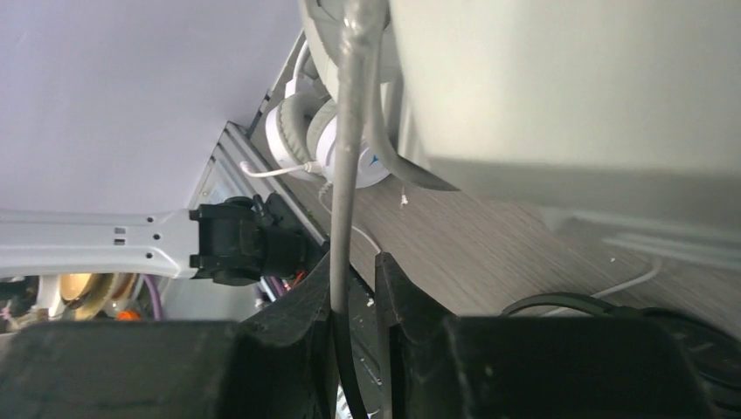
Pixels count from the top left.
[INFO] L/R of the ear cushion located at 297,109 w.r.t. gripper: left
[INFO] the ear cushion located at 297,109 depth from viewpoint (meters): 0.400
